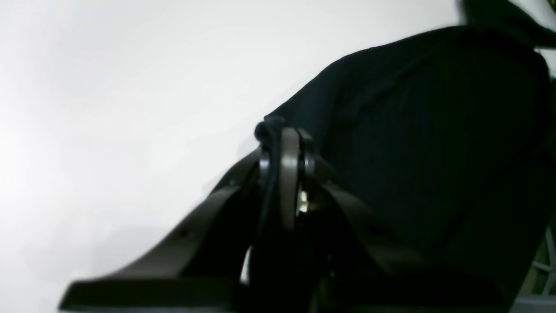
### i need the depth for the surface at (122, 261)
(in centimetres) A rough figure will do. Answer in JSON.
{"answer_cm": 19}

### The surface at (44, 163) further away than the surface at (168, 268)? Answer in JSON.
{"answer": true}

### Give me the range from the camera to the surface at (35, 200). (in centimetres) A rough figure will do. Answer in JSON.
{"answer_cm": 18}

